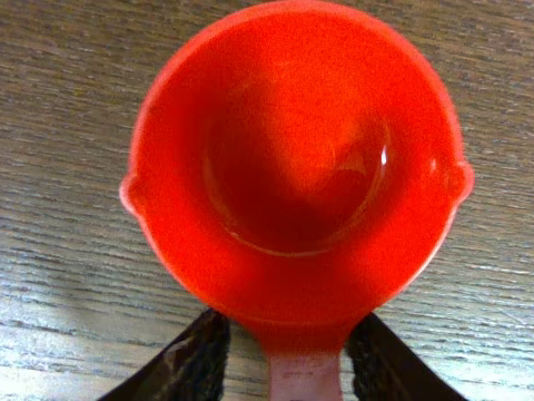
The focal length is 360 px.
The scoop — how much sideways and how much up or down to line up (inches)?
Answer:
right 0.0, up 1.4
How far is the scoop beyond where the jaws currently end, along the gripper axis (inches)?
Answer:
0.5
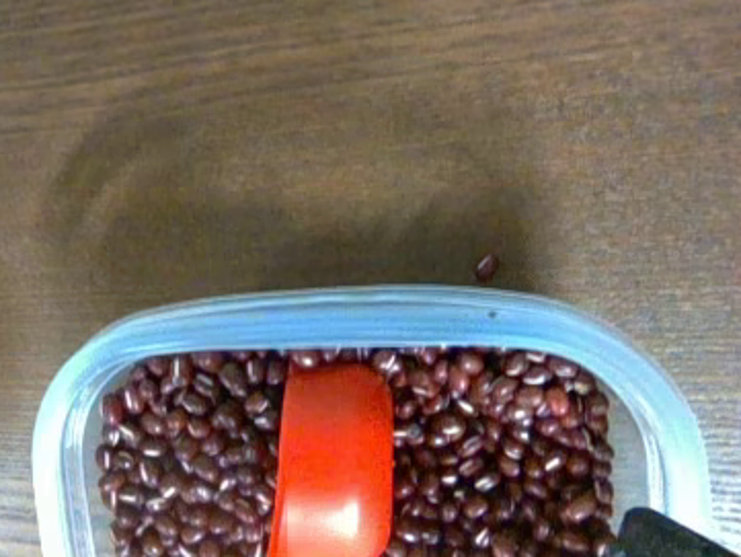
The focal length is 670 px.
How far is the scoop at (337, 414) beyond where the jaws currently end, along the gripper axis (inches)?
Answer:
2.5
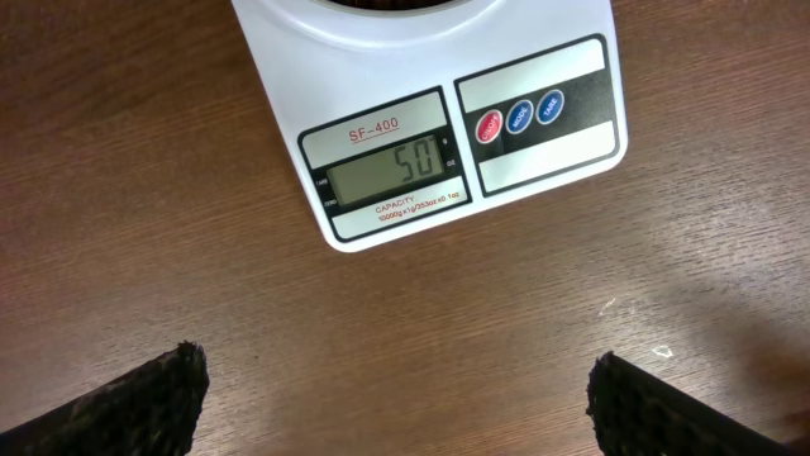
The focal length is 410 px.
How far is the scale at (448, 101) beyond where the jaws currently end, along the gripper axis (inches)?
Answer:
4.6
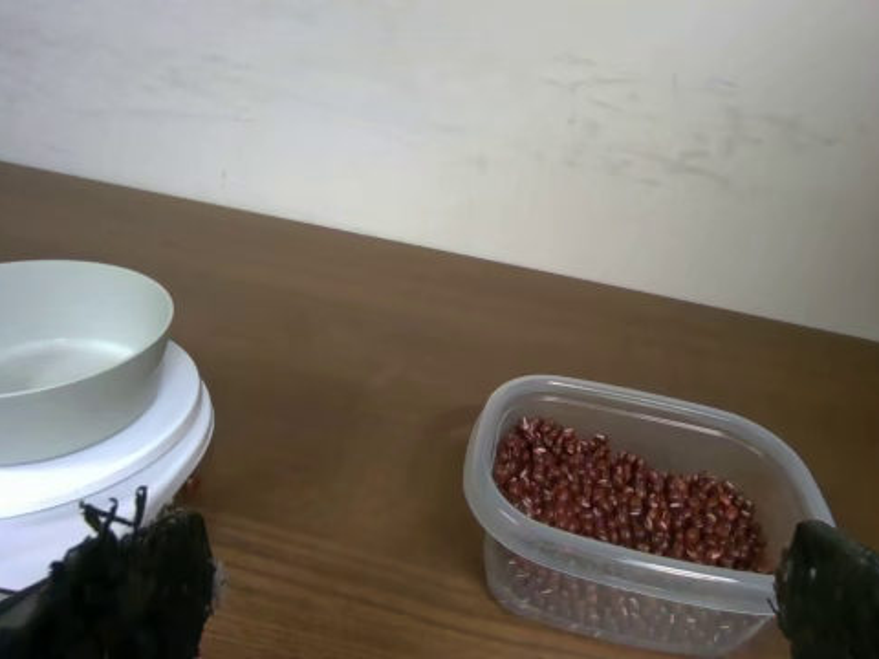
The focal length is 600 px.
How far is the bowl at (43, 328) beyond where the jaws currently end, along the gripper axis (inches)?
Answer:
8.3
